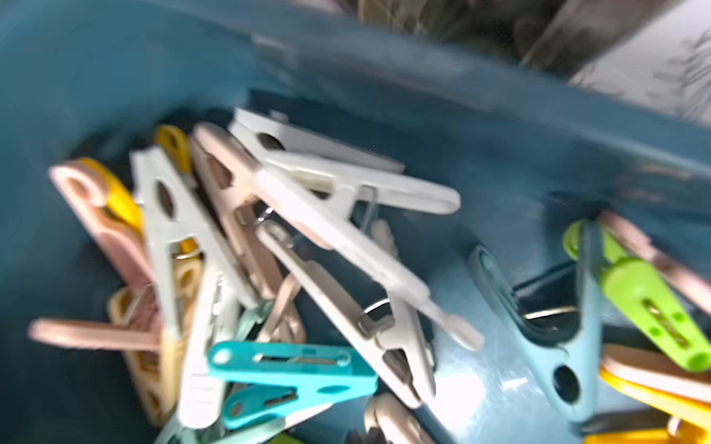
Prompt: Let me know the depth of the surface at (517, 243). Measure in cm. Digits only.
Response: 10.6

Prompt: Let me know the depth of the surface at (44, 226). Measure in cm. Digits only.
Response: 10.5

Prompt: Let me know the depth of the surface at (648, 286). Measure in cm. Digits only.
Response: 8.2

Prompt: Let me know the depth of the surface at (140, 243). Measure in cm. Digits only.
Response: 10.6

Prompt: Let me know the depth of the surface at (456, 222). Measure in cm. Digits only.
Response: 11.0

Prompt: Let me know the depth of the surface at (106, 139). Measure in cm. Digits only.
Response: 10.6

